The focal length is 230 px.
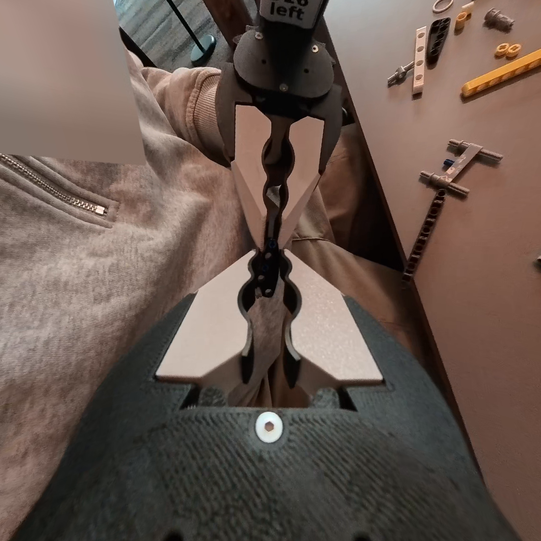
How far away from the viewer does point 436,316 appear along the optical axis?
0.571 feet

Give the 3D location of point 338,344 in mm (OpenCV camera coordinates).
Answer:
(22, 24, 73)

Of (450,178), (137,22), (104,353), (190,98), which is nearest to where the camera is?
(104,353)

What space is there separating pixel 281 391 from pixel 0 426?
0.650ft

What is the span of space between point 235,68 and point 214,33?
2.364 m

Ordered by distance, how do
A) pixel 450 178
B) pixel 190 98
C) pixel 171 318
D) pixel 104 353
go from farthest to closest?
pixel 190 98 > pixel 450 178 > pixel 104 353 > pixel 171 318

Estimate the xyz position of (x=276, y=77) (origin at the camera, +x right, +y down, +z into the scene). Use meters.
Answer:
(0.004, -0.134, 0.157)

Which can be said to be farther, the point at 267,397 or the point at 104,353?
the point at 267,397

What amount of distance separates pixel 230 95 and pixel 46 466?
24.5cm

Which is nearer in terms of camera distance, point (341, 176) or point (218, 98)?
point (218, 98)

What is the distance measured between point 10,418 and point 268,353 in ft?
0.535

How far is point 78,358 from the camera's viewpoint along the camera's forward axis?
13.4 cm

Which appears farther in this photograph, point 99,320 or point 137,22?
point 137,22

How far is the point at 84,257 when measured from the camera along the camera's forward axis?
157mm

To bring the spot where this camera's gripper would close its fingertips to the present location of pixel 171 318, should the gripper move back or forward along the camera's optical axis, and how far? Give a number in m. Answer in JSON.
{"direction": "back", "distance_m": 0.070}

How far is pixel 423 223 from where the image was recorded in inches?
7.27

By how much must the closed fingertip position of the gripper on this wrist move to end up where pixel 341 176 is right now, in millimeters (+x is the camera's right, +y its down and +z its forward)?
(89, -104, 132)

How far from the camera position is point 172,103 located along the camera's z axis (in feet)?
0.888

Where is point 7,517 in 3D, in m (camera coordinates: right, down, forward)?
(-0.127, 0.120, 0.110)

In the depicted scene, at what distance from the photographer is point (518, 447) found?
141 mm

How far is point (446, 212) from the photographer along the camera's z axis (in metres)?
0.186

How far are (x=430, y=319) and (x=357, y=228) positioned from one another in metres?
0.141

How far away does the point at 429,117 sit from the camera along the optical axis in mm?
207

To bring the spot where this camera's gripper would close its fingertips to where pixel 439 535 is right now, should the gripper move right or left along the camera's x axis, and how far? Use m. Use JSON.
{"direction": "right", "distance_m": 0.028}

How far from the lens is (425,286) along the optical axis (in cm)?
18.2

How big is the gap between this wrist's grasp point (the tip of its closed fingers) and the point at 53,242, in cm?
14.7

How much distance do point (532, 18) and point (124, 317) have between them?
394 mm
